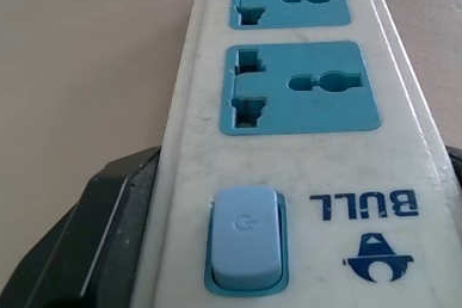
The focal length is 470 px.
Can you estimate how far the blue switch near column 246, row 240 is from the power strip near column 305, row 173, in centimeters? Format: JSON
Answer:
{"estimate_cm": 1.9}
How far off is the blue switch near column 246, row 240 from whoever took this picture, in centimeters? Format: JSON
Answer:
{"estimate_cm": 7.1}
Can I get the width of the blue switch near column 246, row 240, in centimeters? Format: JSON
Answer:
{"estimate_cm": 1.1}
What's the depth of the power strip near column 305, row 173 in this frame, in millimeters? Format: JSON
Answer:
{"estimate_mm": 84}
